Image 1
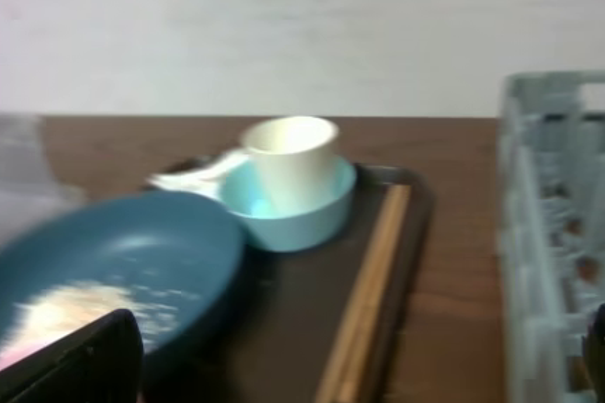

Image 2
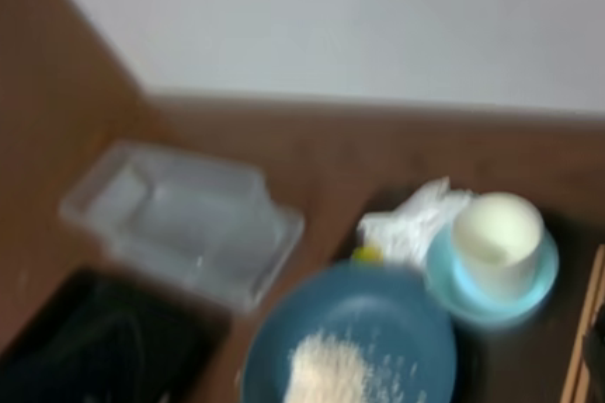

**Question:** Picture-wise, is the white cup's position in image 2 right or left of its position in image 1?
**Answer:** right

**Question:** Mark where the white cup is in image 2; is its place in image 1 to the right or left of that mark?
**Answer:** left

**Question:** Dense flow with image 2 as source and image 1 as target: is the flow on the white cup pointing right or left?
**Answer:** left

